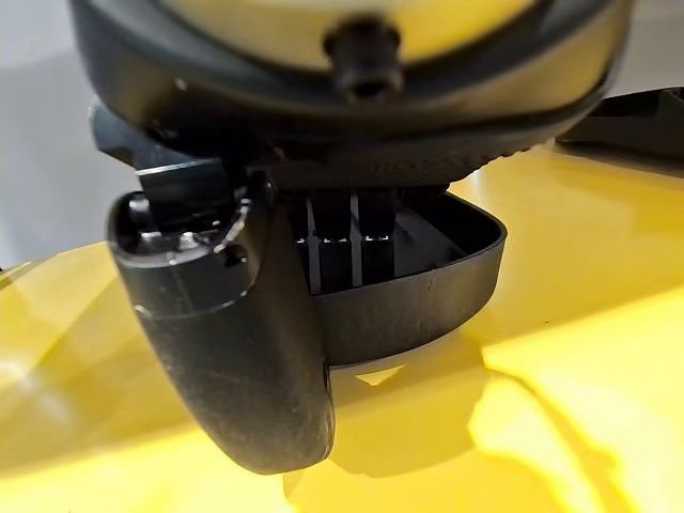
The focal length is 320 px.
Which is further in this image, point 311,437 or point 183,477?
point 183,477

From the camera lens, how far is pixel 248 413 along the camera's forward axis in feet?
0.203

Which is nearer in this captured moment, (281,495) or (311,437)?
(311,437)

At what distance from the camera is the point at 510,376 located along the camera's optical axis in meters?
0.116

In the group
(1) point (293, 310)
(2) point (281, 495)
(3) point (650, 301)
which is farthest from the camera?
(3) point (650, 301)

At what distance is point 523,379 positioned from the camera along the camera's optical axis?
114mm

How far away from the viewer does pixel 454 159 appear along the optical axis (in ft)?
0.220

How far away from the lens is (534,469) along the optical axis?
90 mm

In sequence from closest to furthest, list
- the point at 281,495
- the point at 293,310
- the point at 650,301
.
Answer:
the point at 293,310, the point at 281,495, the point at 650,301

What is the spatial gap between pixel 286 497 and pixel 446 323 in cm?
7.3

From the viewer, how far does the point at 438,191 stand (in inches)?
4.98

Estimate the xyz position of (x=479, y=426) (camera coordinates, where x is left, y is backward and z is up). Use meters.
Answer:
(-0.044, -0.103, -0.051)

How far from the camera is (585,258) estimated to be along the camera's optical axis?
16.1 centimetres

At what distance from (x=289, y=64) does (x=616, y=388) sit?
13.2cm

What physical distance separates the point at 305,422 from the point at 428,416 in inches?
2.27

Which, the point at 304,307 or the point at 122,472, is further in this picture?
the point at 122,472

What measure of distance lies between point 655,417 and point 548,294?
61 mm

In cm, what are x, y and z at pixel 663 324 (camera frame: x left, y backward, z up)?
(-12.1, -11.9, -2.1)

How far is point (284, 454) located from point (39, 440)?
13.8 cm

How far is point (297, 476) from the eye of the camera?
102mm

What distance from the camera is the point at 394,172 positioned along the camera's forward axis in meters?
0.070

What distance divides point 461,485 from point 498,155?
0.290ft

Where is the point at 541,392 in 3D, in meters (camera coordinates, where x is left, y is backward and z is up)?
(-0.067, -0.108, -0.042)
